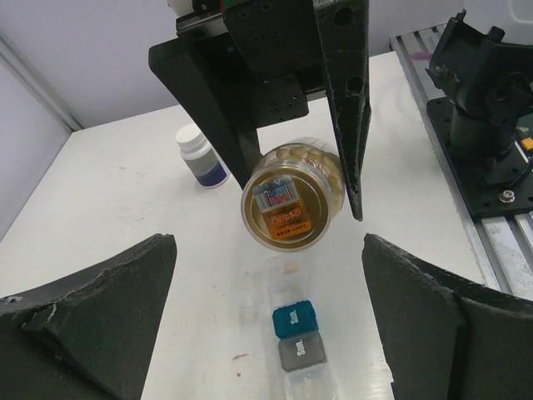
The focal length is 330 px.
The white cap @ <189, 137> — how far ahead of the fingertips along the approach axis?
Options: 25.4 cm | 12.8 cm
25.4 cm
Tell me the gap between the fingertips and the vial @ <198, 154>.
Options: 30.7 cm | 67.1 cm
30.7 cm
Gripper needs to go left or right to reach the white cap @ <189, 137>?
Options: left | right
left
